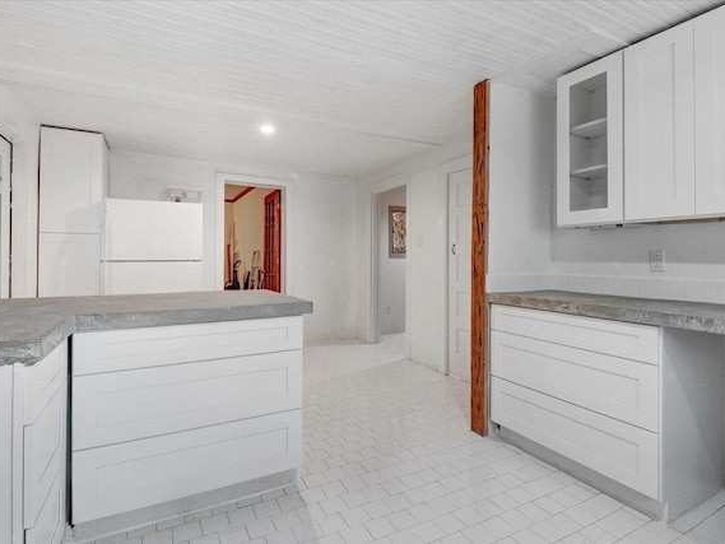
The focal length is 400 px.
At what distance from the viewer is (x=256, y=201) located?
7.87 metres

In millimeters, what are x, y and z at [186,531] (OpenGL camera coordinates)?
(-706, -1041, -1587)

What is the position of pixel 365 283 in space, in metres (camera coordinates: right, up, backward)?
(0.03, -0.15, -5.26)

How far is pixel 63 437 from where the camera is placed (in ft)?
4.49

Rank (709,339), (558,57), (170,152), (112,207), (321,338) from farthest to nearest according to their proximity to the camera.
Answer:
(321,338)
(170,152)
(112,207)
(558,57)
(709,339)

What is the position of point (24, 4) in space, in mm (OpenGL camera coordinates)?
(-1512, 1197, -1749)

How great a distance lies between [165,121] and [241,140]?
70 centimetres

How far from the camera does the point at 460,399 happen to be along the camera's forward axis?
3184mm

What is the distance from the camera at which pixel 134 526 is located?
160 cm

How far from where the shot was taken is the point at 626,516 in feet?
5.73

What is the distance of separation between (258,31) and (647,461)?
262cm

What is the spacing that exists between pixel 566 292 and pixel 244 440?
2107mm

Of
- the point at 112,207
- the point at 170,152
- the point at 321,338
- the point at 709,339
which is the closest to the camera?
the point at 709,339

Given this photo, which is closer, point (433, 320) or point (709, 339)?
point (709, 339)

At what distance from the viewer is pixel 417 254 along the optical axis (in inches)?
171

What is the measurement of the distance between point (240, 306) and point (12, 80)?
2.27 meters

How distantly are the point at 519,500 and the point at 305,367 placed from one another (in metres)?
2.57

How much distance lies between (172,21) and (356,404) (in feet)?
8.66

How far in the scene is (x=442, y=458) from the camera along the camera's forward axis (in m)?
2.24

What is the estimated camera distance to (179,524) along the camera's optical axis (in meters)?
1.63

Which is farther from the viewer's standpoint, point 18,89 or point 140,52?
point 18,89

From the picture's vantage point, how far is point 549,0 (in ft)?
5.83

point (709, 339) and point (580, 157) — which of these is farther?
point (580, 157)
